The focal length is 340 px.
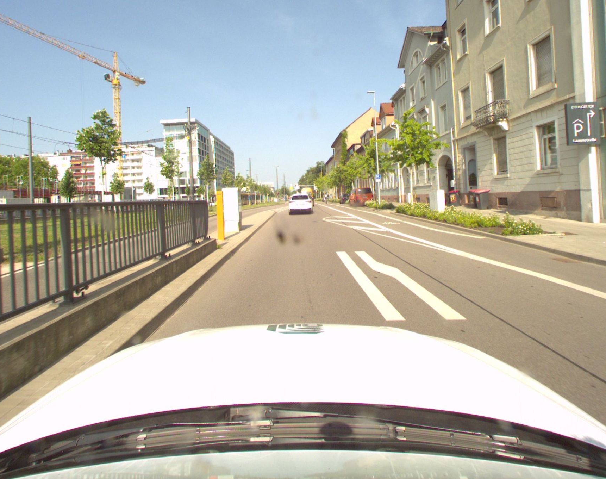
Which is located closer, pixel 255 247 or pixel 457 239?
pixel 255 247

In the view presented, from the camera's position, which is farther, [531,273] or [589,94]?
[589,94]

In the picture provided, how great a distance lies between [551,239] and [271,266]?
8.37 meters

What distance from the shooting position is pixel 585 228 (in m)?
12.2

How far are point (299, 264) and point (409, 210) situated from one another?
14.6m

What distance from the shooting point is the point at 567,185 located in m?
14.2

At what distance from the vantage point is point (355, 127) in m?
72.3

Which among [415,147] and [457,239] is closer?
[457,239]

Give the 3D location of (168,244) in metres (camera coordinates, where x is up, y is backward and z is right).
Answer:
(-0.07, -6.16, -2.45)

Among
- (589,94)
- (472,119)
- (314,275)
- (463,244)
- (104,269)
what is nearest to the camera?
(104,269)

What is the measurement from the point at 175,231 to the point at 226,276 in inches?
51.4

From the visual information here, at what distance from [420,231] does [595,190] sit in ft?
21.1

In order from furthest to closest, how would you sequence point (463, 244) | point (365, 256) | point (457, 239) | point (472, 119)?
1. point (472, 119)
2. point (457, 239)
3. point (463, 244)
4. point (365, 256)

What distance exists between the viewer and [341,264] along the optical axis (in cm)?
783

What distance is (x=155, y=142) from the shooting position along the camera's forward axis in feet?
97.5

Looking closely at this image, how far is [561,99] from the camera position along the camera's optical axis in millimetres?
13669

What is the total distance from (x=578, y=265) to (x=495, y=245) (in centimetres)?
260

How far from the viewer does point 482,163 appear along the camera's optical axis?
796 inches

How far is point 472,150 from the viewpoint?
22263 millimetres

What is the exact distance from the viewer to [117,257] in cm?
441

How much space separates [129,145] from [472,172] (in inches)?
1096

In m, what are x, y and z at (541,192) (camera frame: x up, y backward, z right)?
(2.15, -15.66, 10.67)

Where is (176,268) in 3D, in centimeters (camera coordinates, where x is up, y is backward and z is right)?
(-48, -598, -221)
